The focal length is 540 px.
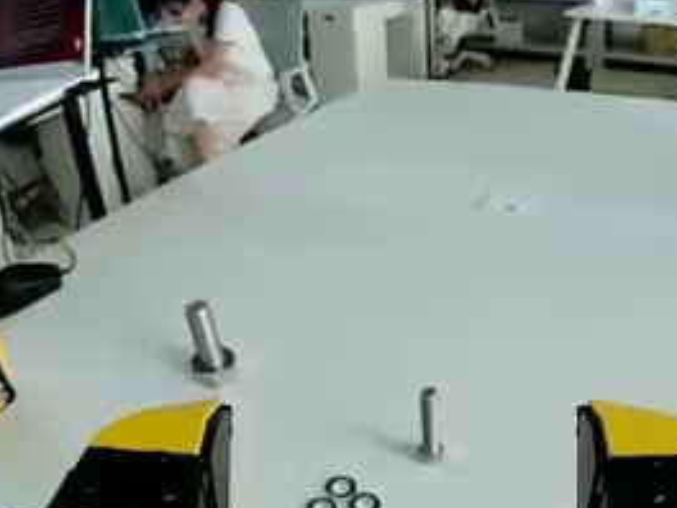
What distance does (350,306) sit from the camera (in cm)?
49.9

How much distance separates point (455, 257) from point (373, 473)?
277 millimetres

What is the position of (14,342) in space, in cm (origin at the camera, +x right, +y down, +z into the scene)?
(-33.0, 10.2, 47.6)

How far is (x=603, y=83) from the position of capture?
155.87 inches

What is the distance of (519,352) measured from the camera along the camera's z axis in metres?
0.413

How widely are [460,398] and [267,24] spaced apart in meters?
3.421

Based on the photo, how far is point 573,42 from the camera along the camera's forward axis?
287.1 centimetres

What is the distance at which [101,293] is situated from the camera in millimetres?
548

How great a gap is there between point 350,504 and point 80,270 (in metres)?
0.438

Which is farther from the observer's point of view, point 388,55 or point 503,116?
point 388,55

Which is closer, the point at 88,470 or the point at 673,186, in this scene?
the point at 88,470

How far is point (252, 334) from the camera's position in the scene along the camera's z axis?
475 millimetres

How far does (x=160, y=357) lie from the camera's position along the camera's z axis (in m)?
0.454

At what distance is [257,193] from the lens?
2.453 feet

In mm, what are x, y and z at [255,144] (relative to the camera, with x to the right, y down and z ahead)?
(-150, -191, 945)

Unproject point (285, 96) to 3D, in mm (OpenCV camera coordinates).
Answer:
(-251, -726, 2432)

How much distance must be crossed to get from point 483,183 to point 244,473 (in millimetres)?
508

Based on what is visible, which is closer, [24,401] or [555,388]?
[555,388]

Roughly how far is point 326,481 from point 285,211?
0.414m

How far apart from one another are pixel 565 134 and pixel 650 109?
0.859 ft

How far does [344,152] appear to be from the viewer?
0.859 metres

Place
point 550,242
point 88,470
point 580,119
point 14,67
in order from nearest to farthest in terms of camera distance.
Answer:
point 88,470, point 550,242, point 14,67, point 580,119

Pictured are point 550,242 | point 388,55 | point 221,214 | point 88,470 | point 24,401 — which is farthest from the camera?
point 388,55
